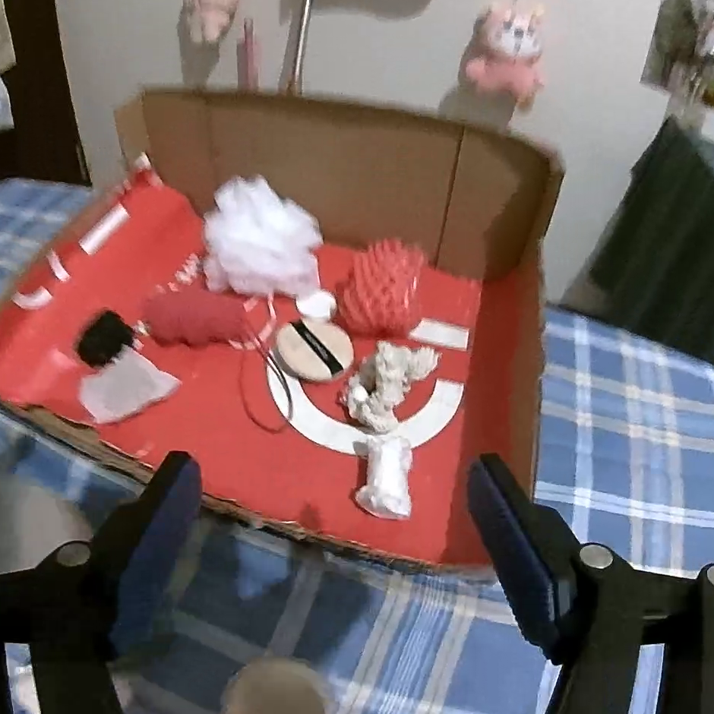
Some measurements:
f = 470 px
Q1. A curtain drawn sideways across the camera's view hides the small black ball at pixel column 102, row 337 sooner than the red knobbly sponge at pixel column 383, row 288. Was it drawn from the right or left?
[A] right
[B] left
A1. B

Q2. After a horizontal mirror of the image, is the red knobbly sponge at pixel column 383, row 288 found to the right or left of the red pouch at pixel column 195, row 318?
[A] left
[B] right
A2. A

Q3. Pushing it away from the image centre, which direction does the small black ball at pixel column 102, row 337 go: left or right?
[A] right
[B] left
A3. B

